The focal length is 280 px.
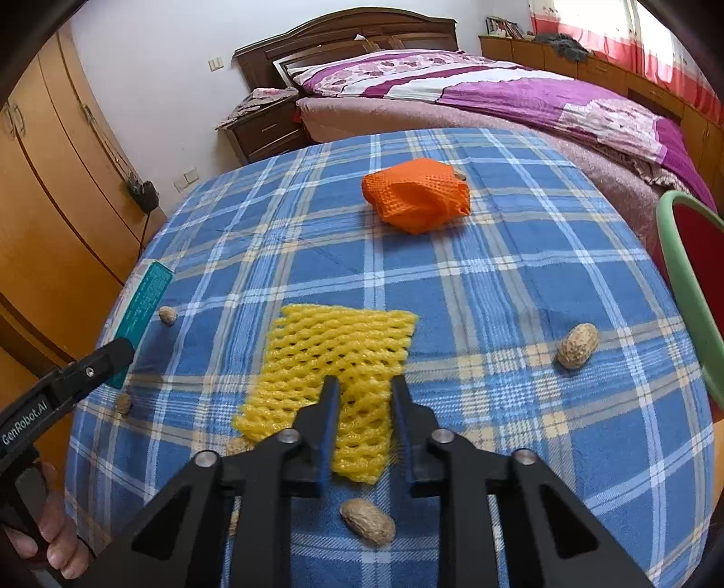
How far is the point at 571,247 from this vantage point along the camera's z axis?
15.5cm

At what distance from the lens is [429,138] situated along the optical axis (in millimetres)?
294

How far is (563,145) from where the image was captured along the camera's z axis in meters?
0.442

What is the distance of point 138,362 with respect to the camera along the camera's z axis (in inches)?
7.18

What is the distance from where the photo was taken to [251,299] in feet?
0.620

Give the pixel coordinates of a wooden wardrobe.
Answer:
(54,190)

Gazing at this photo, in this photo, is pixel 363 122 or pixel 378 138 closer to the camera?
pixel 378 138

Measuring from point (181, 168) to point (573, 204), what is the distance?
6.610 feet

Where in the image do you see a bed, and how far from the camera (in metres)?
(498, 95), 0.555 metres

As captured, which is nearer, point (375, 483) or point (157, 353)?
point (375, 483)

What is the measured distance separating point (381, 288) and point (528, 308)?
8.9cm

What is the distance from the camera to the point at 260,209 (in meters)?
0.267

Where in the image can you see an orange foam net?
[416, 198]

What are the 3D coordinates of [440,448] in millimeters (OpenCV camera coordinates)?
(22, 38, 71)

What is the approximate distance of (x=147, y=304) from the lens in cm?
14.0

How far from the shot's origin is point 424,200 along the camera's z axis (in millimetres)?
169

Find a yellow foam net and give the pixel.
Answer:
[335,348]

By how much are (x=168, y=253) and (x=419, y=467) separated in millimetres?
350

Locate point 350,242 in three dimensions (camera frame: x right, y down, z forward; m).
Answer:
(-0.009, -0.053, 0.200)

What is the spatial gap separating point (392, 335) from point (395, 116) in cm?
98.0

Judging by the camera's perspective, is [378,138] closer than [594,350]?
No

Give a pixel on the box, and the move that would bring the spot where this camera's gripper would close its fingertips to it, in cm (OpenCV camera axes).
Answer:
[146, 303], offset (-14.0, -4.4, 1.0)
